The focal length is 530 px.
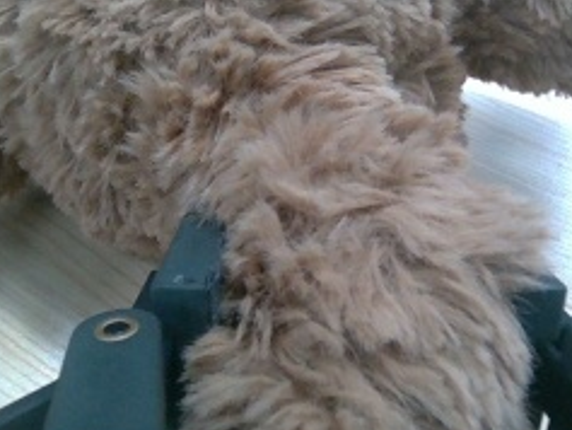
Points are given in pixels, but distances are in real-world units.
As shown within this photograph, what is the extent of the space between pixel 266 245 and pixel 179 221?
22 millimetres

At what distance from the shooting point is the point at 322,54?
94mm

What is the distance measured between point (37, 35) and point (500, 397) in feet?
0.334

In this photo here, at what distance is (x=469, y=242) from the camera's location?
72 mm

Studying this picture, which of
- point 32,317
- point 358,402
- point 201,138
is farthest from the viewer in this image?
point 32,317

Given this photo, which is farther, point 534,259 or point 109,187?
point 109,187

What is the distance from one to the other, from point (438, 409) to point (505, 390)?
0.45 inches

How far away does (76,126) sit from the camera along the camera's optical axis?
10.3 cm

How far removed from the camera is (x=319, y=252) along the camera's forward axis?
0.073 metres

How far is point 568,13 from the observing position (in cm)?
14.7

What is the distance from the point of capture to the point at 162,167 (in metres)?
0.092

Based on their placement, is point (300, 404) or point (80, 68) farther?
point (80, 68)

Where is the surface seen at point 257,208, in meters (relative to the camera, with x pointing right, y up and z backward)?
(-0.004, 0.001, -0.078)

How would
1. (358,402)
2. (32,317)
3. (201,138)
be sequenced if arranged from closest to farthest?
(358,402), (201,138), (32,317)

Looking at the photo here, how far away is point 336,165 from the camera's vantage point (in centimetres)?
8.0

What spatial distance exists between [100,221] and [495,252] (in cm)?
7.9

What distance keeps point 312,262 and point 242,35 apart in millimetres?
44

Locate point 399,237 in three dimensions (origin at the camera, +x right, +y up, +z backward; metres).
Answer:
(0.016, -0.003, -0.073)

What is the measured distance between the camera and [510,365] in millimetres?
68

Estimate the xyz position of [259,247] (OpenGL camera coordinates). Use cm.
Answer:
(-0.4, -0.5, -7.4)

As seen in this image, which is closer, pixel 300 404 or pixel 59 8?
pixel 300 404

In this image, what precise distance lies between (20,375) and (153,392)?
0.098 m

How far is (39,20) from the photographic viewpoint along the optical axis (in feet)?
0.327
